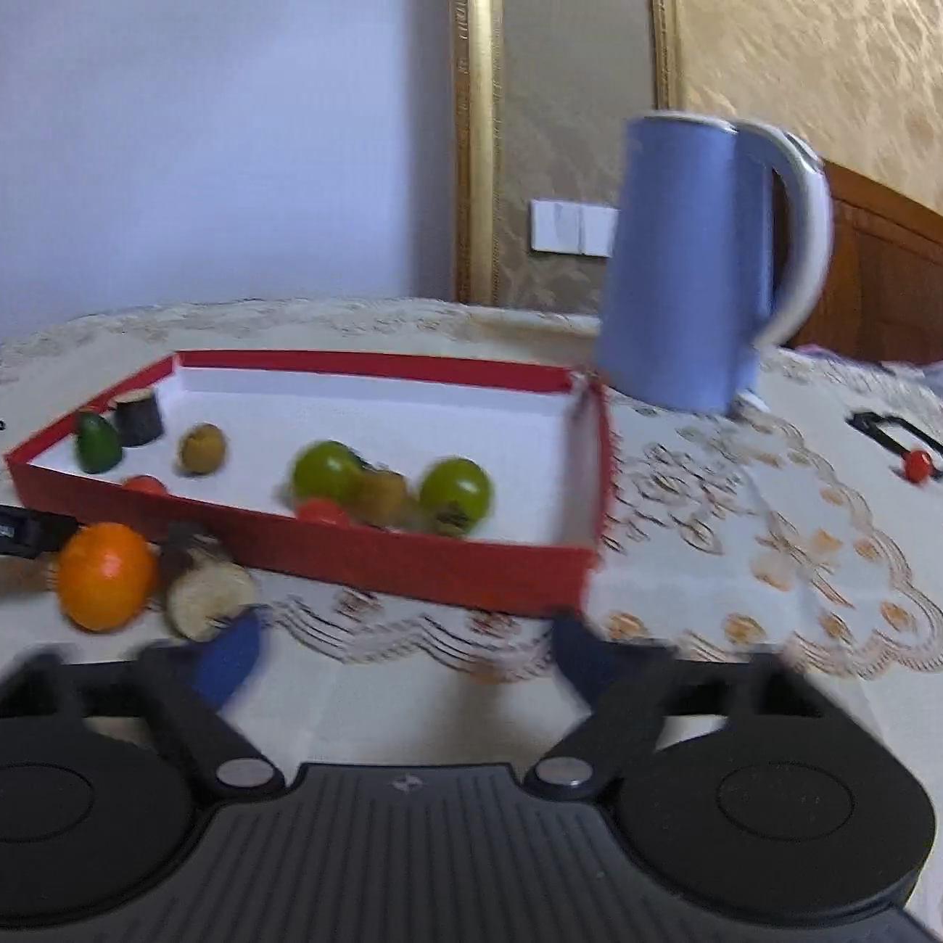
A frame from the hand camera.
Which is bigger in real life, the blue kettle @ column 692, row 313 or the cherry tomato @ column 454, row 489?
The blue kettle.
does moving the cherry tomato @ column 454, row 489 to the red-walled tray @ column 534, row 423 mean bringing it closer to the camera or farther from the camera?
Farther.
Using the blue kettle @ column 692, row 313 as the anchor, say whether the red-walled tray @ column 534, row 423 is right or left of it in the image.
Left.
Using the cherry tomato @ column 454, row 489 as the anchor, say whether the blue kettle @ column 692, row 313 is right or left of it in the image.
Right.
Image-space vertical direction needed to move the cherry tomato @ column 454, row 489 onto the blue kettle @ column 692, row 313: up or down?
Up.
